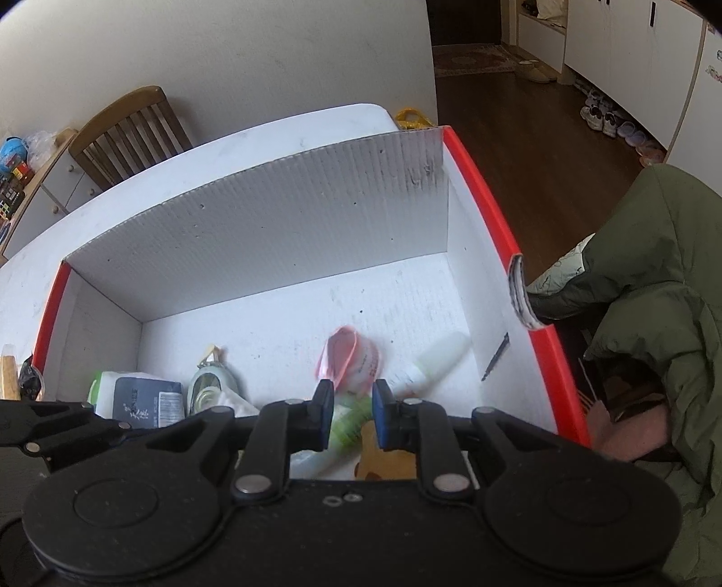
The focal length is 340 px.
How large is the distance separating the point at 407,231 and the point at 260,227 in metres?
0.09

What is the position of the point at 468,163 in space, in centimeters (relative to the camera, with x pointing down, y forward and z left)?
(-6.3, 12.9, -4.9)

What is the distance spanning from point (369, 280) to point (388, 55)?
99.7 cm

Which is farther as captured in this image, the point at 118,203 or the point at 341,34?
the point at 341,34

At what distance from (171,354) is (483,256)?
23.4 centimetres

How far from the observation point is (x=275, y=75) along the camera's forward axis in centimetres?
84.3

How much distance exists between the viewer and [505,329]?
0.13m

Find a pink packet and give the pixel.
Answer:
[347,356]

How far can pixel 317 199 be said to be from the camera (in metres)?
0.18

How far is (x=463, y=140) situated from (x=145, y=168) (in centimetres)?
136.2

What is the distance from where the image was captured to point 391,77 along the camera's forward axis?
0.91 m

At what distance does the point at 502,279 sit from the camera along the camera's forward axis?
113mm

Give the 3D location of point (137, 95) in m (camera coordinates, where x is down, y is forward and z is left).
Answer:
(-0.648, 0.702, 0.655)

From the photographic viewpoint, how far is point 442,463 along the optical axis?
0.06m

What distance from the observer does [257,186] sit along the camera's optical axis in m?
0.17

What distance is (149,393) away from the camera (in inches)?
7.30

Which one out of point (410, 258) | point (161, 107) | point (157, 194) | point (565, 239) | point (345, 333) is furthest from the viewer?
point (565, 239)

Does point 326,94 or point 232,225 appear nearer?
point 232,225
